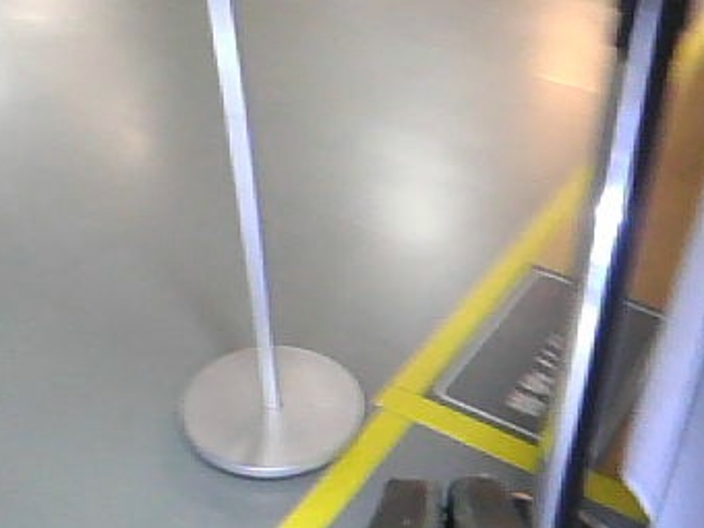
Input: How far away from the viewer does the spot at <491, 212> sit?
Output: approximately 82.1 in
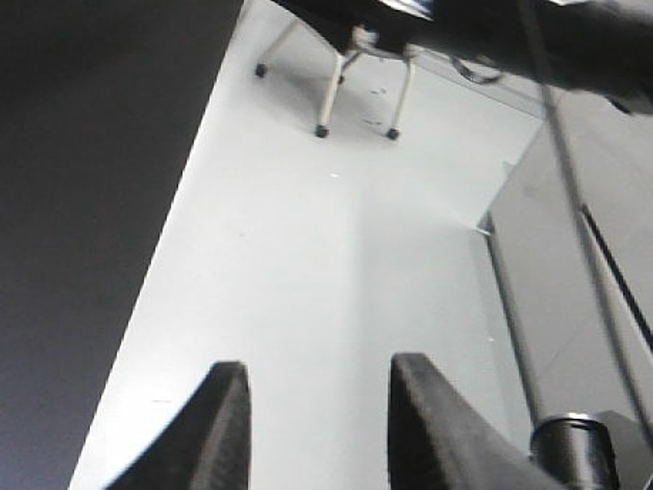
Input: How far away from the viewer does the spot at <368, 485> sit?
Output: approximately 58.4 in
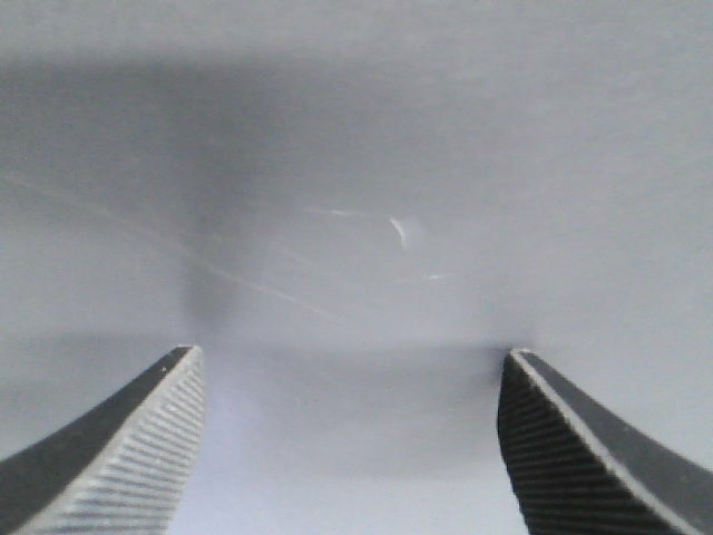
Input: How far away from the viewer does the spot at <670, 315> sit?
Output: approximately 4.6 in
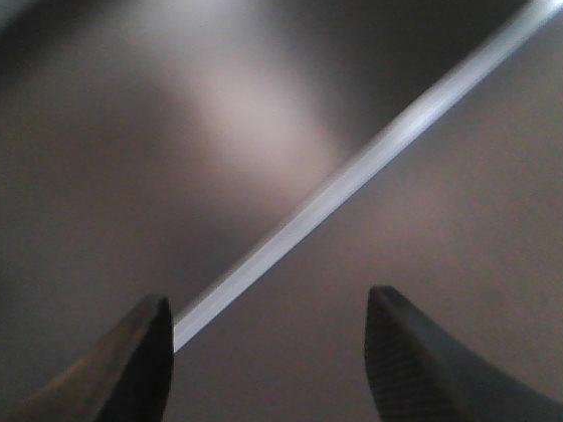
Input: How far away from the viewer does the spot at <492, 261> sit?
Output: approximately 17.4 in
